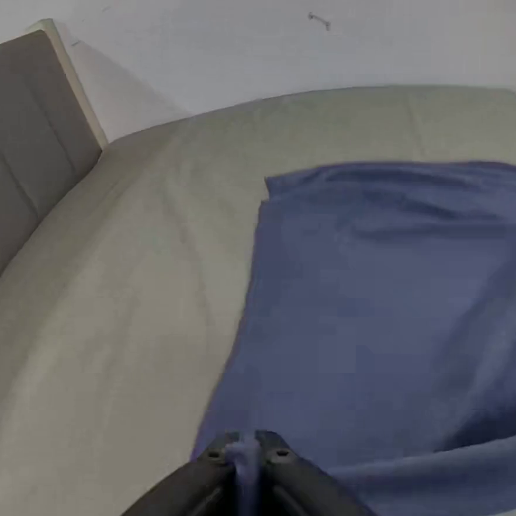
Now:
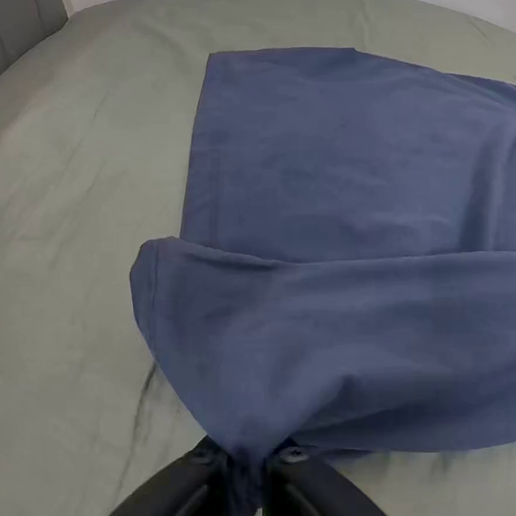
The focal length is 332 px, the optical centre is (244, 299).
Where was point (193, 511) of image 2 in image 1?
on the gripper
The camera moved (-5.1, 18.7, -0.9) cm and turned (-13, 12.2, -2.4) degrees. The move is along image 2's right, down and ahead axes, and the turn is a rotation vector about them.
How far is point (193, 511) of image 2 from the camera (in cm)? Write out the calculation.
Same point in image 1: it moves with the camera, so can't triangulate
Estimated depth ≈ 6.9 cm
